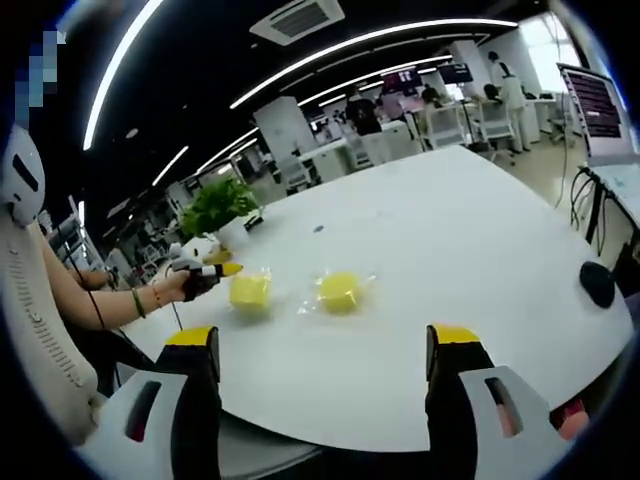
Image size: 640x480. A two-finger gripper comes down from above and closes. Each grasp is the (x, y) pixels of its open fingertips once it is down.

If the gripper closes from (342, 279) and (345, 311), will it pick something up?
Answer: Yes

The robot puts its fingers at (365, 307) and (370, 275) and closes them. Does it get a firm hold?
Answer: No

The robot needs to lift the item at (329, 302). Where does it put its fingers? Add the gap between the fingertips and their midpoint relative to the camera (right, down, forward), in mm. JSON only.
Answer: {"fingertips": [[322, 305], [363, 283]], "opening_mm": 90, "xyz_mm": [41, 113, 396]}

